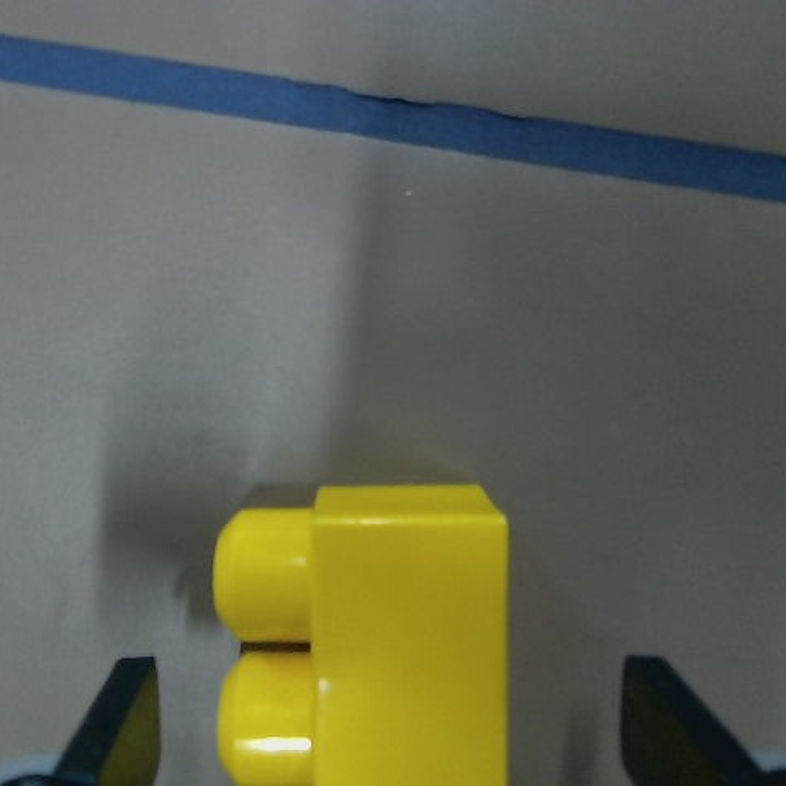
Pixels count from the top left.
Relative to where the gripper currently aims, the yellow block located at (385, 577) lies 0.003 m left and 0.024 m up.
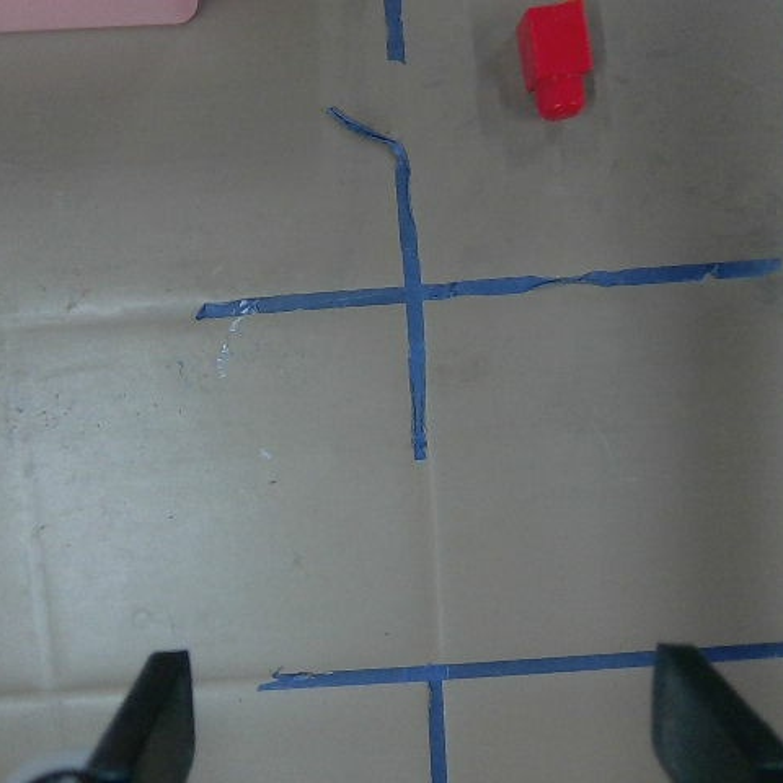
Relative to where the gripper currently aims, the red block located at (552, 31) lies 0.089 m right and 0.223 m up.
